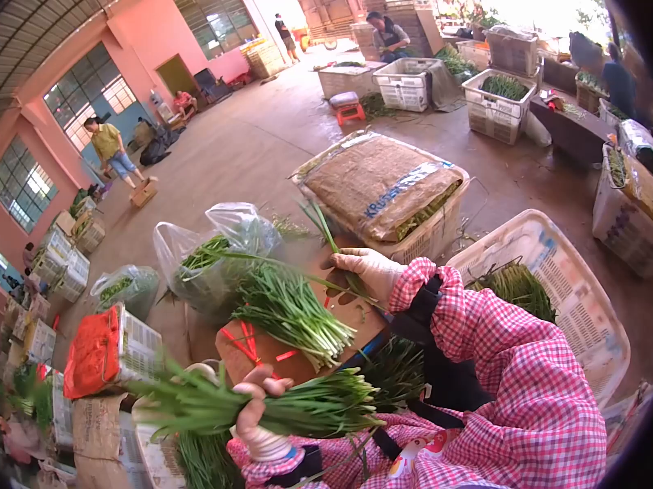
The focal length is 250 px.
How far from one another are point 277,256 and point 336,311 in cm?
44.7

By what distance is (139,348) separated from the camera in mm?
949

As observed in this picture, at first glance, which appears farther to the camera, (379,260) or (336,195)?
(336,195)

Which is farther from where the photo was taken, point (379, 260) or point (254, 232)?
point (254, 232)

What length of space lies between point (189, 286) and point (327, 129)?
1855 mm

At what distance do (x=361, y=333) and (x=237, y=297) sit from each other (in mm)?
536

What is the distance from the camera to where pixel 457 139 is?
60.44 inches

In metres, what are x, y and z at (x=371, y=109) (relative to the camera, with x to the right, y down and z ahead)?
(0.441, -1.250, 2.071)

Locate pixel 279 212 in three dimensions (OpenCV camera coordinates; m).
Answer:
(-0.305, -0.207, 1.600)

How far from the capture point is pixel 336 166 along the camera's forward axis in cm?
97.2

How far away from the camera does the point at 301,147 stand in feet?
6.699

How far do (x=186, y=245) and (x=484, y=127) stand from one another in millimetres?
2074

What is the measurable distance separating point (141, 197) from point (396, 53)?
11.892 ft

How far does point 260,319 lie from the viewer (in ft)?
2.544

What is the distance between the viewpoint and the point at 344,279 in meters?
0.414

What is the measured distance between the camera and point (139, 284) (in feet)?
4.099

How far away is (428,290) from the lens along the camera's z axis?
1.123ft

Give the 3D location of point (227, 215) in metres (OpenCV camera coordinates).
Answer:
(-0.413, -0.123, 0.997)

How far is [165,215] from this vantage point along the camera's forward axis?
2.218 metres

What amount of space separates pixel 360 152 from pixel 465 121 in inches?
56.46
